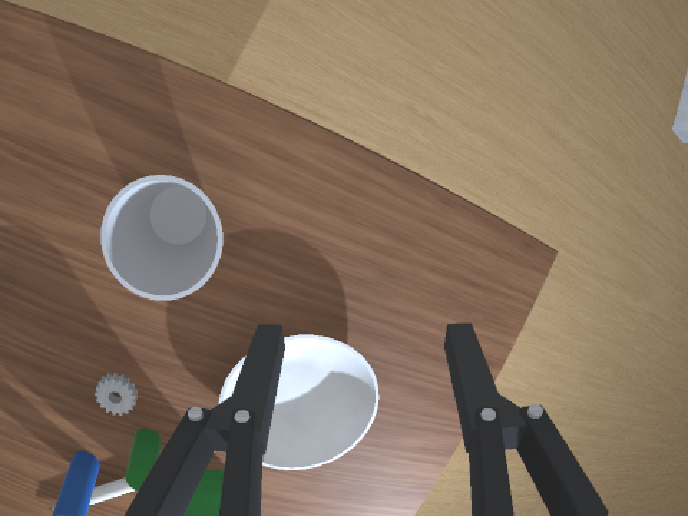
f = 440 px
In this picture, how far from the camera is the gear near x=118, y=387, in meters?
0.319
Report the depth value at the cup near x=161, y=237. Measure in meters.
0.309
When you look at this picture and think about how far things are from the camera, which would you say is nearer, the cylinder near x=142, y=456 or the bowl near x=317, y=403?
cylinder
